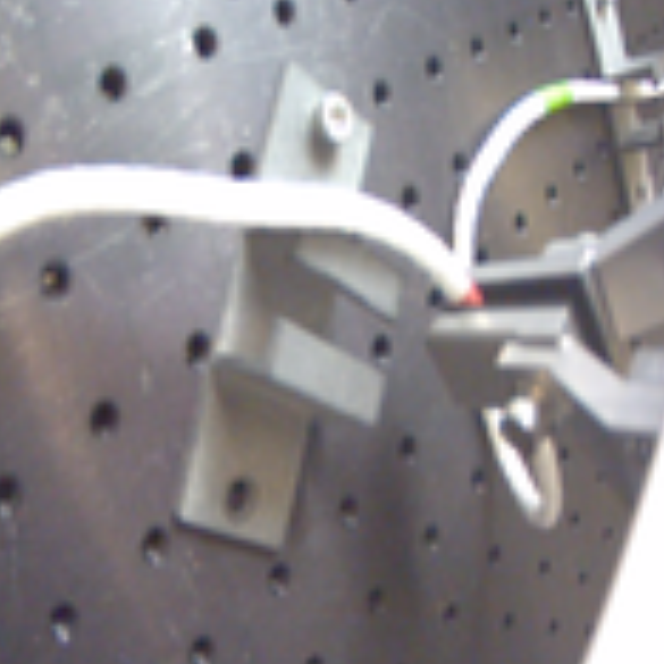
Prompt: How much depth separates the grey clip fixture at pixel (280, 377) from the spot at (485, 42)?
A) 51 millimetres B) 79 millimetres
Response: B

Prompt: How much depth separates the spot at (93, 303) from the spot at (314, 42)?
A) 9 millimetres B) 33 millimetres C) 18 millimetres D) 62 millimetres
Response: B

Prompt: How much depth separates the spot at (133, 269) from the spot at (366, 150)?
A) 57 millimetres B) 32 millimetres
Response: B

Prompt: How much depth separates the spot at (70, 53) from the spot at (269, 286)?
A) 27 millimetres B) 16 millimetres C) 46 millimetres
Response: A

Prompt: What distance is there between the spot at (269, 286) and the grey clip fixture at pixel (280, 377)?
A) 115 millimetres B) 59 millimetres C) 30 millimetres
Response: C

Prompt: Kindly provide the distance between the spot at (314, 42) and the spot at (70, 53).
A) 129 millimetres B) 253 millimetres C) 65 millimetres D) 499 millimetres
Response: C

